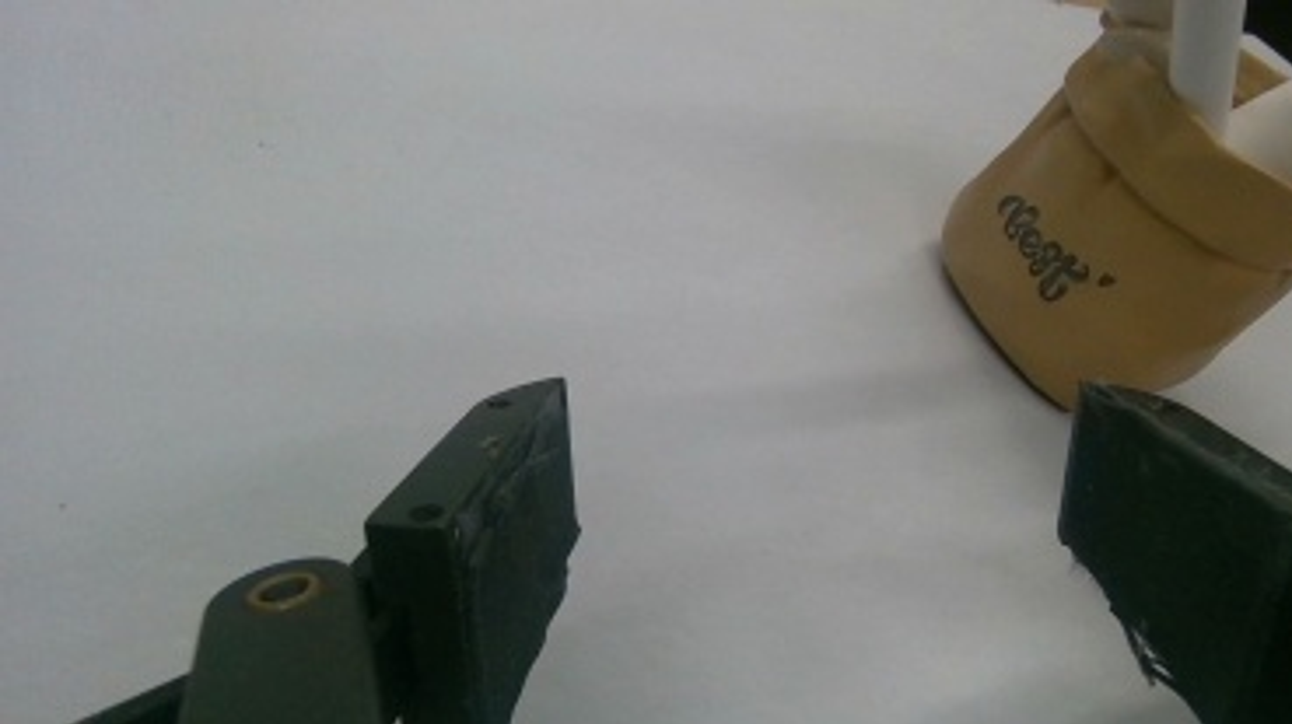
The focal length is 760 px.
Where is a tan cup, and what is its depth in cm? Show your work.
Location: (1125, 239)
Opposite edges: (1047, 102), (1250, 319)
Span in the image = √((1250 − 1047)² + (319 − 102)²) = 297 px
True span ≈ 7.3 cm
Depth = focal length × true span / span in the image = 760 × 7.3 / 297 = 18.7 cm
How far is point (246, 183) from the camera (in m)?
0.170
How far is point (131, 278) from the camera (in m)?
0.147
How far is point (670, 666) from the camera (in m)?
0.134
